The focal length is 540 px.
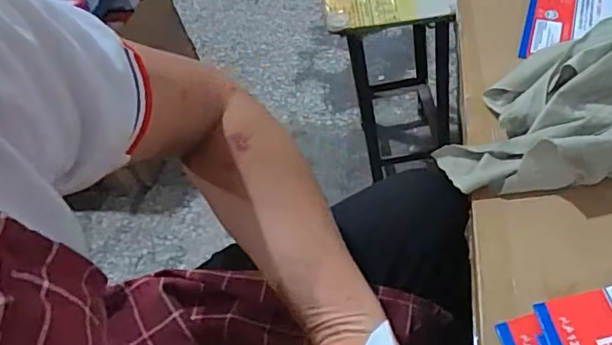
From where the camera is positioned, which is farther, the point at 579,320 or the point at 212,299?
the point at 212,299

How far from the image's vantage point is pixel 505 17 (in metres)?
1.47

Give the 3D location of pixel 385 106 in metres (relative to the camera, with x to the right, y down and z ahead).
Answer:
(0.228, -0.184, 1.487)

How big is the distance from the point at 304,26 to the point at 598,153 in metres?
1.49

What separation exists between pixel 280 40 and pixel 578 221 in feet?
4.83

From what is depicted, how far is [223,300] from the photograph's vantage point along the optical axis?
1.514 feet

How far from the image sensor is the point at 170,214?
4.646 ft

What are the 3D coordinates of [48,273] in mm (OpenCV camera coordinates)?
(-100, 38, 245)

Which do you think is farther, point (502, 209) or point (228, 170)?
point (502, 209)

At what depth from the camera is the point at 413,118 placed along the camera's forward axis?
1446 mm

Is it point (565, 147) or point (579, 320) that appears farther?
point (565, 147)

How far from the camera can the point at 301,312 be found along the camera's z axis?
394 mm

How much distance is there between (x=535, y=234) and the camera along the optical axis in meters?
0.42

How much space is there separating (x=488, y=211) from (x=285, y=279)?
0.18 m

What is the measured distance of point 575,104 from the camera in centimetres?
43.5

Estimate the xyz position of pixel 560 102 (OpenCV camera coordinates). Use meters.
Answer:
(0.223, -0.060, 0.439)

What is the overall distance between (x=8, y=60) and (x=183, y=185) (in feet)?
4.02

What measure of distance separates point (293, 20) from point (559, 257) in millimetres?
1581

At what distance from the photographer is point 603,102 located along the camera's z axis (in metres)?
0.43

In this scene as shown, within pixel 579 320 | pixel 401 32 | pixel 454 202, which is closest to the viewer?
pixel 579 320

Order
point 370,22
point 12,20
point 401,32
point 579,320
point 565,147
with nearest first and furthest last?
point 12,20
point 579,320
point 565,147
point 370,22
point 401,32

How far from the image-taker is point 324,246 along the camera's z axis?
391 mm
